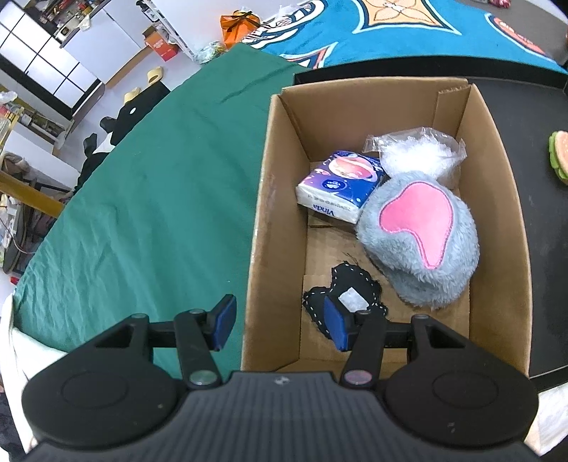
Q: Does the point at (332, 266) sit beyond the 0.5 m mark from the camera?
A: no
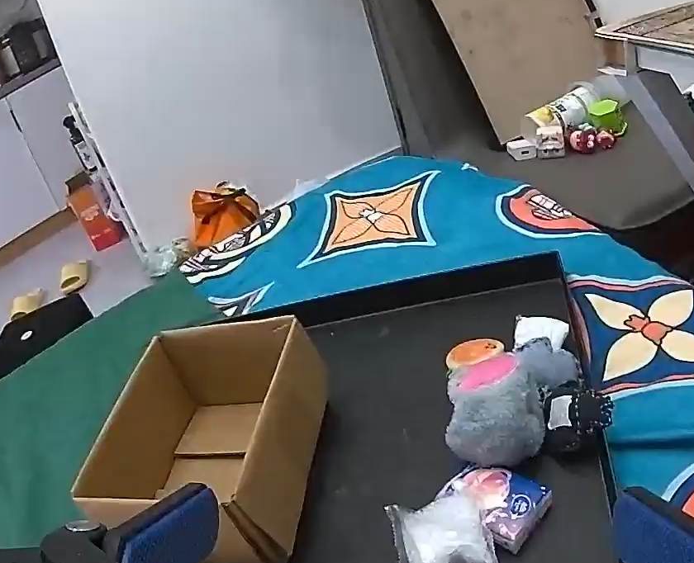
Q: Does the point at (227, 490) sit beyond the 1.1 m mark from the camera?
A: no
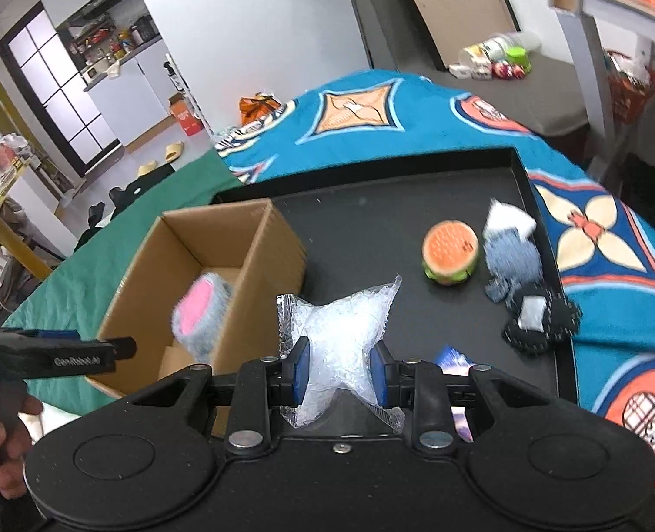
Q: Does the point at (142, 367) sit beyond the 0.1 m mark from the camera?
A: yes
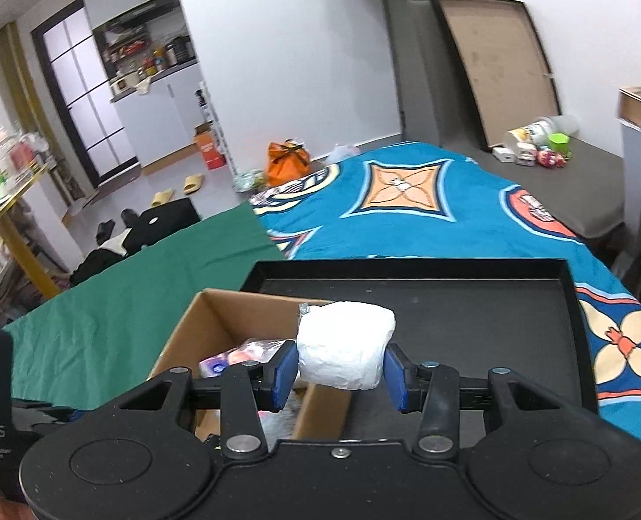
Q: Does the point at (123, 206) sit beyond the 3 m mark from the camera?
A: no
